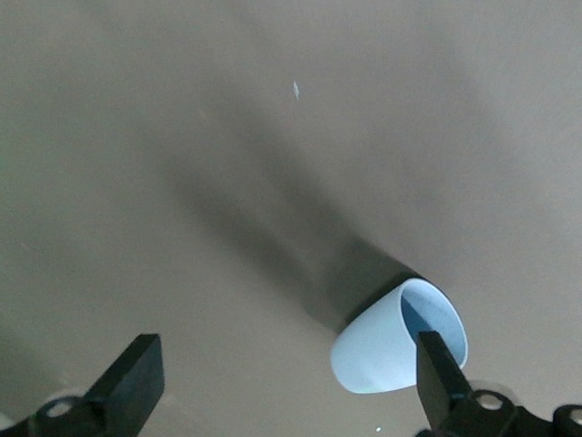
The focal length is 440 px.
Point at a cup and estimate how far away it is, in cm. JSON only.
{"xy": [382, 354], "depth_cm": 32.7}
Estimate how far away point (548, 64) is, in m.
0.260
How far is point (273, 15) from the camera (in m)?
0.277
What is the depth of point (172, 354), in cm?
48.8
